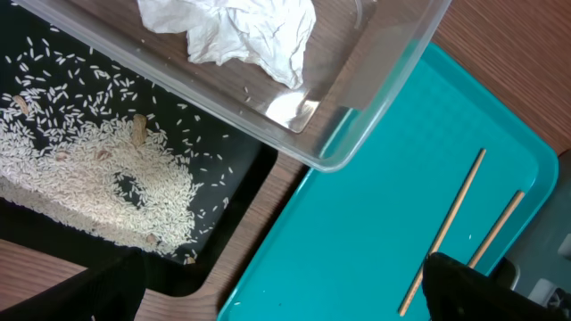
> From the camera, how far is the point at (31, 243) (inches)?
10.6 inches or so.
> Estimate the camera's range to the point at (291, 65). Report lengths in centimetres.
Its depth is about 28.0 centimetres.
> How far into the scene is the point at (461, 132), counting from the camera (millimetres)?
I'd estimate 345 millimetres.
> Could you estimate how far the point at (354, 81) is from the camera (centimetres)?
The point at (354, 81) sits about 28.1 centimetres away.
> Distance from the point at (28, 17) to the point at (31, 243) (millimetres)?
roughly 200 millimetres
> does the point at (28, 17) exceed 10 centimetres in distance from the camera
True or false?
True.
